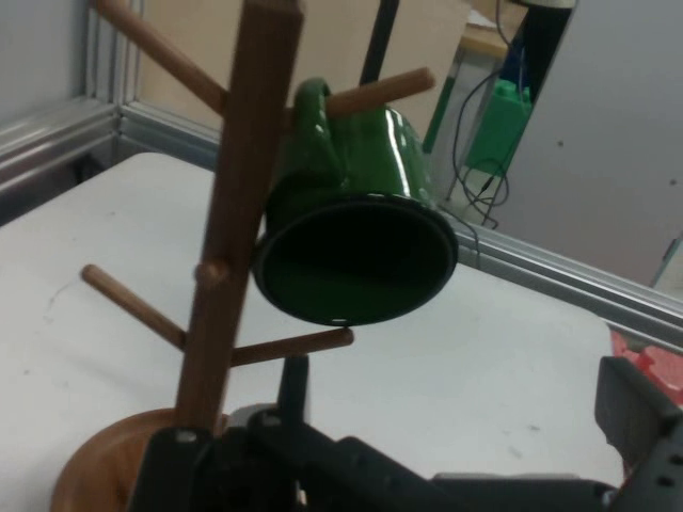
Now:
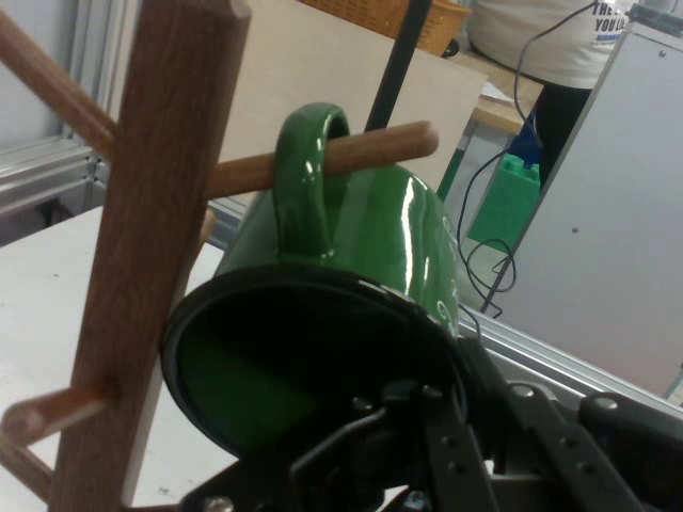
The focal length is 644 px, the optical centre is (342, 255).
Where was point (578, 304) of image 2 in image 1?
[568, 211]
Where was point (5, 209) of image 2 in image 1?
[47, 166]
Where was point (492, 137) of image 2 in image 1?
[479, 62]
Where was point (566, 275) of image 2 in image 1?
[555, 186]
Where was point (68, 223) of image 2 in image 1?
[113, 171]
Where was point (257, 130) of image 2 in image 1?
hidden
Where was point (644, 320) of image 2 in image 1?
[627, 220]
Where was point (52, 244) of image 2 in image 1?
[104, 190]
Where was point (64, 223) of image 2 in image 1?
[109, 171]
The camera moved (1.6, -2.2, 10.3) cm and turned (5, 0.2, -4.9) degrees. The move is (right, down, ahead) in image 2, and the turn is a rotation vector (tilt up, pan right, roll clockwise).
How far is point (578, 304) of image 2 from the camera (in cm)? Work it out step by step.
In image 1: (568, 211)
Lens distortion: small
With the camera's turn undone = (568, 211) rotated by (-5, -0.2, 4.9) degrees = (566, 287)
Disparity in y = 287 - 304 = -17 px
Pixels from centre = 287 - 255 = 32 px
Depth = (focal length * move down - pixels from centre * move ahead) / disparity = (644 * (-2.2) - 32 * 10.3) / (-17) = (-1416.8 - 329.6) / (-17) = -1746.4 / (-17) = 102.7 cm
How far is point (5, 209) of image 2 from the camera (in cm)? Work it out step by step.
In image 1: (47, 166)
Lens distortion: small
With the camera's turn undone = (47, 166) rotated by (-5, -0.2, 4.9) degrees = (53, 198)
Disparity in x = 53 - 5 = 48 px
Pixels from centre = 53 - 342 = -289 px
Depth = (focal length * move right - pixels from centre * move ahead) / disparity = (644 * 1.6 - (-289) * 10.3) / 48 = (1030.4 - (-2976.7)) / 48 = 4007.1 / 48 = 83.5 cm
